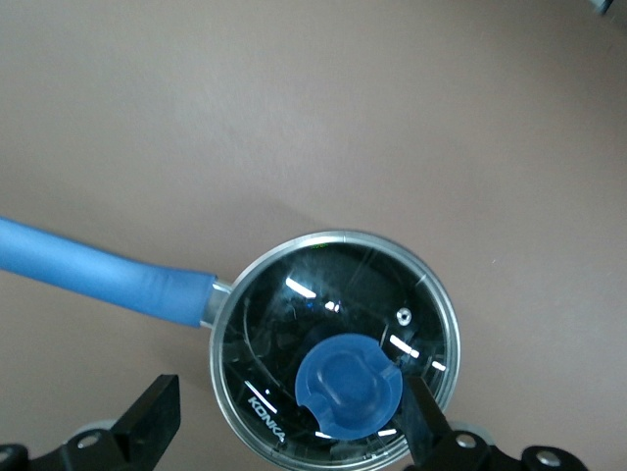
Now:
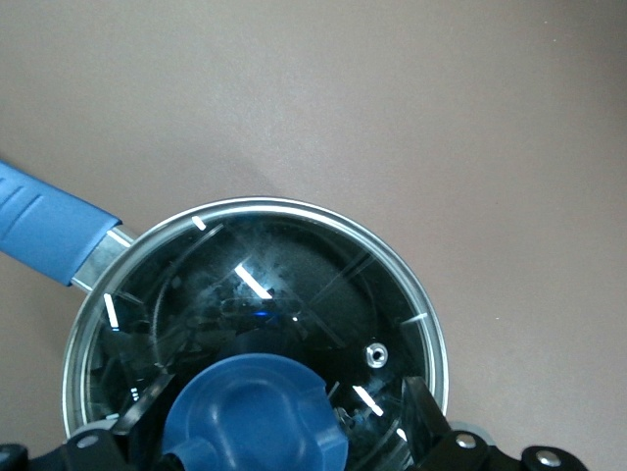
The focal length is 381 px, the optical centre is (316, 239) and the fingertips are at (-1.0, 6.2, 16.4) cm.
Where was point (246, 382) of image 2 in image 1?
[332, 354]
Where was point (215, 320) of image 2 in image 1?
[288, 320]
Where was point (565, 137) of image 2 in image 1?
[511, 107]
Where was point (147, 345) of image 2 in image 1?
[246, 347]
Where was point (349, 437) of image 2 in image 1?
[401, 369]
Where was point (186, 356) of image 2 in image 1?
[277, 347]
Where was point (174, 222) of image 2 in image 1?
[252, 271]
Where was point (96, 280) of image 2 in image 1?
[214, 318]
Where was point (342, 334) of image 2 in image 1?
[378, 309]
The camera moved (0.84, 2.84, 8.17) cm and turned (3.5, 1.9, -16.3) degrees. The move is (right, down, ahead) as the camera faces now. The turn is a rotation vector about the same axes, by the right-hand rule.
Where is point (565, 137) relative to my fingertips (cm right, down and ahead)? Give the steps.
Same point in image 1: (511, 107)
Lens distortion: small
With the camera's turn undone = (511, 107) rotated by (-3.5, -1.9, 16.3) degrees = (518, 190)
Disparity in y = 190 - 137 = 53 px
Pixels from centre = 190 - 239 = -49 px
Depth = (focal length * move down - pixels from centre * move ahead) / disparity = (381 * 2.84 - (-49) * 8.17) / 53 = (1082.04 - (-400.33)) / 53 = 1482.37 / 53 = 28.0 cm
Right of the camera ≈ 18.6 cm
Down from the camera ≈ -7.6 cm
Offset = (right, down, depth) - fingertips = (18.6, -7.6, 28.0) - (-1.0, 6.2, 16.4) = (19.6, -13.8, 11.6) cm
If I closed now, would that point be between the fingertips? no
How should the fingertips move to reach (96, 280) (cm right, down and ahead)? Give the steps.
Same point in image 1: (214, 318)
Lens distortion: small
With the camera's turn undone = (214, 318) rotated by (-3.5, -1.9, 16.3) degrees = (177, 309)
Disparity in x = 177 - 96 = 81 px
Pixels from centre = 177 - 316 = -139 px
Depth = (focal length * move right - pixels from centre * move ahead) / disparity = (381 * 0.84 - (-139) * 8.17) / 81 = (320.04 - (-1135.63)) / 81 = 1455.67 / 81 = 18.0 cm
Right of the camera = (x - centre x) * depth / focal length = (96 - 316) * 18.0 / 381 = -10.4 cm
Down from the camera = (y - centre y) * depth / focal length = (280 - 239) * 18.0 / 381 = 1.9 cm
Offset = (right, down, depth) - fingertips = (-10.4, 1.9, 18.0) - (-1.0, 6.2, 16.4) = (-9.4, -4.3, 1.6) cm
If I closed now, would that point be between the fingertips? no
